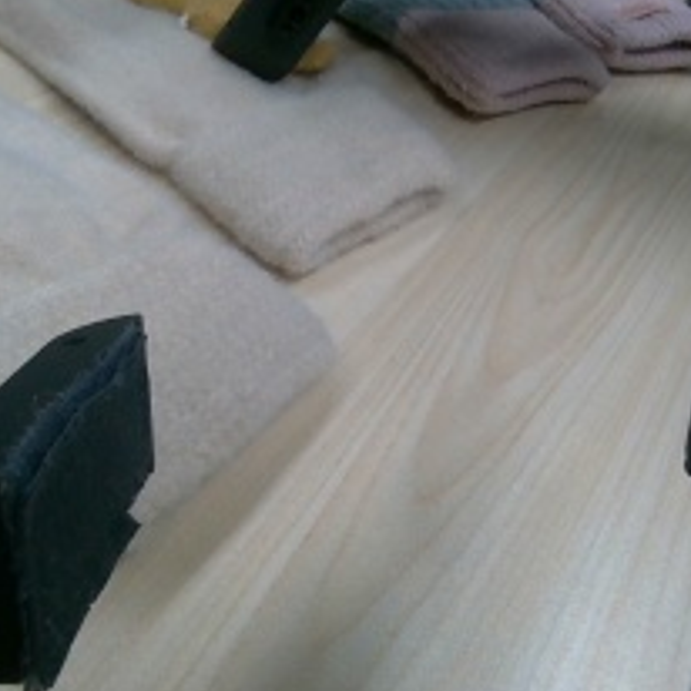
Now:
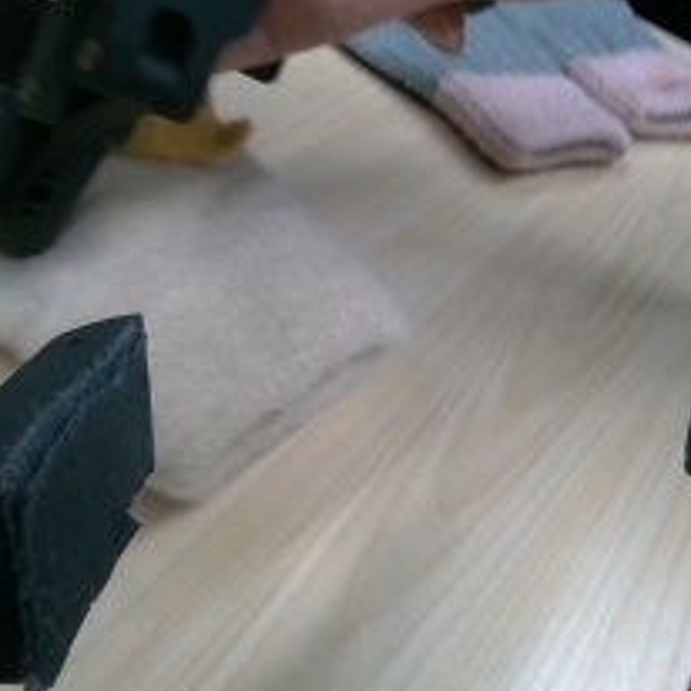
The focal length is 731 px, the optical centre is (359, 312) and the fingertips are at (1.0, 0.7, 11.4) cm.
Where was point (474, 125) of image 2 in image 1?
[438, 68]
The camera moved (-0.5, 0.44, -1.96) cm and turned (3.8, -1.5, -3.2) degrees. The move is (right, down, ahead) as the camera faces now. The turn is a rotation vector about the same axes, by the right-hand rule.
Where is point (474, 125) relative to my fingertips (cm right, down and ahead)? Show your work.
Same point in image 1: (438, 68)
Lens distortion: small
Corrected for the turn = (438, 68) rotated by (-3.8, 1.5, 3.2) degrees = (468, 125)
Parallax in x = 468 − 474 = -6 px, too small to triangulate
Estimated depth ≈ 28.8 cm
Right of the camera = (x − centre x) × depth ÷ focal length = (474 − 359) × 28.8 ÷ 731 = 4.5 cm
Down from the camera = (y − centre y) × depth ÷ focal length = (125 − 312) × 28.8 ÷ 731 = -7.4 cm
From the fingertips = (right, down, depth) − fingertips = (4.5, -7.4, 28.8) − (1.0, 0.7, 11.4) = (3.5, -8.1, 17.4) cm
Would closing now pinch that exact spot? no
